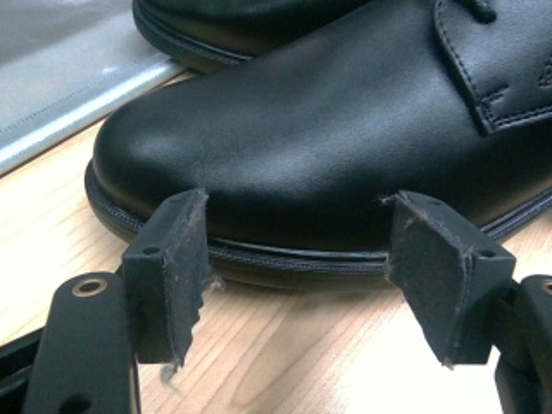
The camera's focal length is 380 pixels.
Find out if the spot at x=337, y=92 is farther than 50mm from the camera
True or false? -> true
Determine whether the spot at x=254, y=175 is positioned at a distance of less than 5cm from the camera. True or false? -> false
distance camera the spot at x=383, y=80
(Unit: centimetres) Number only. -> 12.4
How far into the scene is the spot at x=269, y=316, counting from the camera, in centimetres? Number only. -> 14.7
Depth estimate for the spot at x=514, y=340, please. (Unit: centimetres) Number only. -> 6.7
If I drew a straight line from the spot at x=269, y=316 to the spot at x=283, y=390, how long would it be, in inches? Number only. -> 1.1
